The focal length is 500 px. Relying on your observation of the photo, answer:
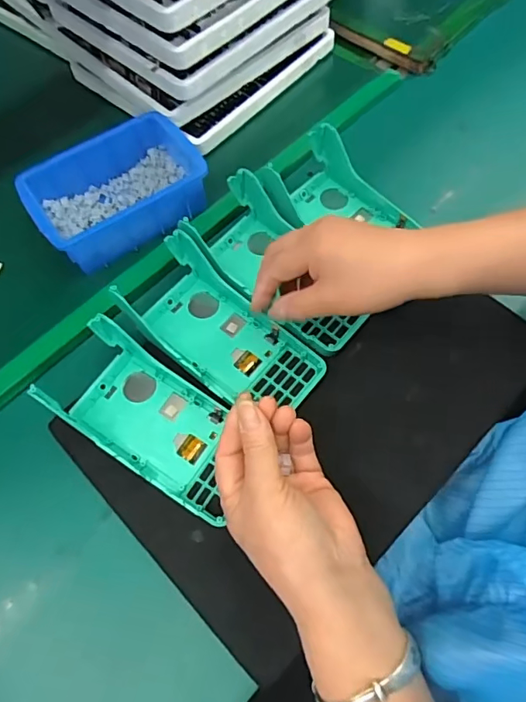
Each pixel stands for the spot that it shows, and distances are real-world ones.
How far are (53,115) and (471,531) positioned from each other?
0.636m

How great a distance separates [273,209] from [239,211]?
0.115ft

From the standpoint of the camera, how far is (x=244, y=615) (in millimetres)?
334

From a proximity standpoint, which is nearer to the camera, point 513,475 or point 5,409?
point 513,475

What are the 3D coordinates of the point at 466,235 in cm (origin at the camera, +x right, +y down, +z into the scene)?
(13.1, -7.4, 31.6)

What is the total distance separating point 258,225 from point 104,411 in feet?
0.718

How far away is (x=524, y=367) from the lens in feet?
1.334

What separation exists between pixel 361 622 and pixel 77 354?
300mm

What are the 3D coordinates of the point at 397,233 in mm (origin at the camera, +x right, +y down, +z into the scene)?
(89, -78, 329)

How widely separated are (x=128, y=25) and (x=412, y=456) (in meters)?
0.430

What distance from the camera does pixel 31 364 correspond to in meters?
0.419

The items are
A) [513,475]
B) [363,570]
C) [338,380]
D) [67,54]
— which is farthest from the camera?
[67,54]

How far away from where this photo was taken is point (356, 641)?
25.5 centimetres

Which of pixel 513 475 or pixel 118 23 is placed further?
pixel 118 23

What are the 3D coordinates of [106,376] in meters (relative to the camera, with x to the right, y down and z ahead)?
(-0.128, 0.021, 0.408)

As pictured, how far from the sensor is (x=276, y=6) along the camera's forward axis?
45.3cm

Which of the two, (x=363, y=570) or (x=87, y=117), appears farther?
(x=87, y=117)

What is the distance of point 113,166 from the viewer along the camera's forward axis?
47.5 centimetres

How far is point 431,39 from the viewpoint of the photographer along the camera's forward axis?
1.833 feet

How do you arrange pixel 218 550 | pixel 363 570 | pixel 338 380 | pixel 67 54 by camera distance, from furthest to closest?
1. pixel 67 54
2. pixel 338 380
3. pixel 218 550
4. pixel 363 570

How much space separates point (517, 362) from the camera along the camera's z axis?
16.09 inches

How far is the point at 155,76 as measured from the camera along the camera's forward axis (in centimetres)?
44.8

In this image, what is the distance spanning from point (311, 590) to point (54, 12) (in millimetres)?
586
